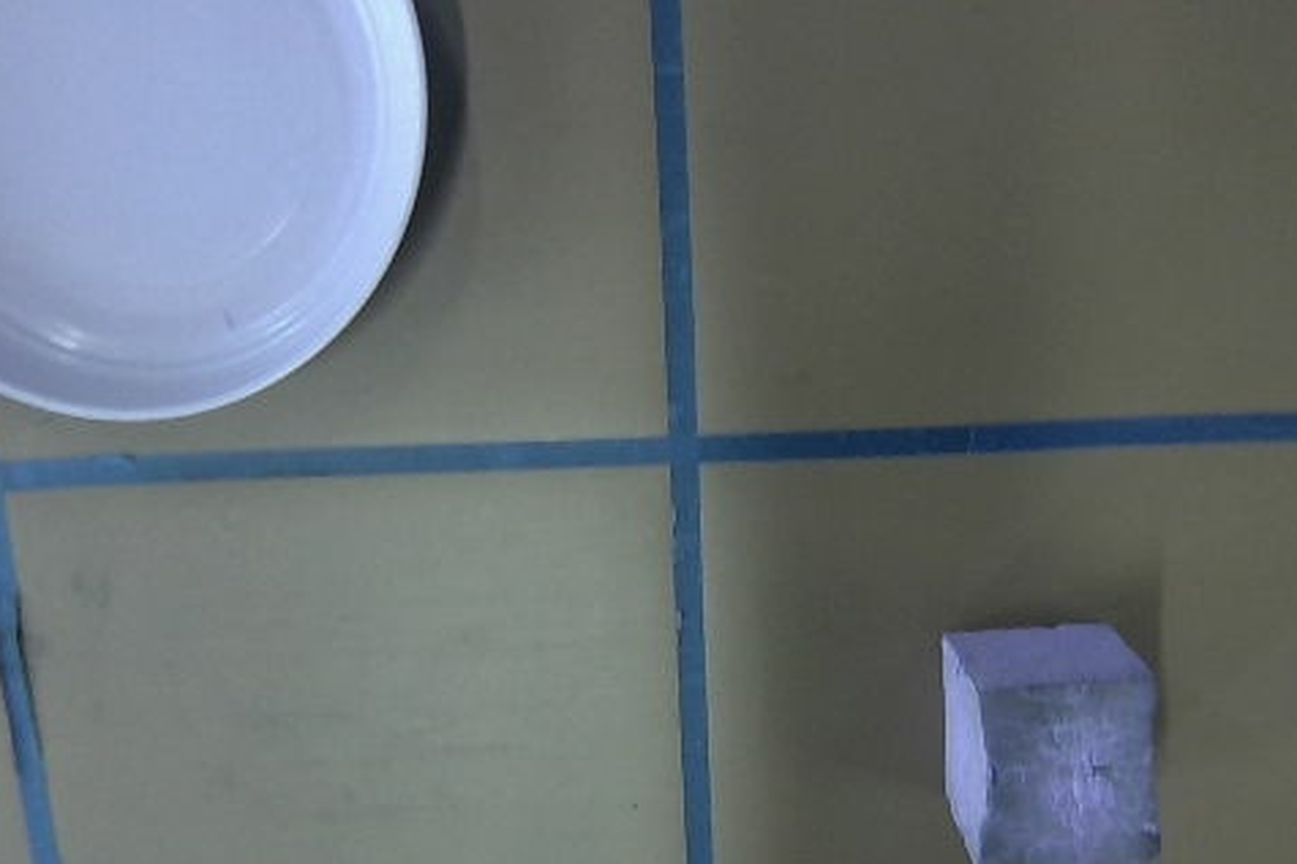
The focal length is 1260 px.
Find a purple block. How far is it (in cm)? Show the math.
Position in the image: (1047, 707)
Opposite edges: (946, 753), (1153, 747)
Apparent size = √((1153 − 946)² + (753 − 747)²) = 207 px
Actual size ≈ 7.0 cm
Distance = focal length × actual size ÷ apparent size = 1260 × 7.0 ÷ 207 = 42.6 cm
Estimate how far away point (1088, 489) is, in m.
0.43
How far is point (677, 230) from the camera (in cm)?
41.4
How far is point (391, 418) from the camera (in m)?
0.43
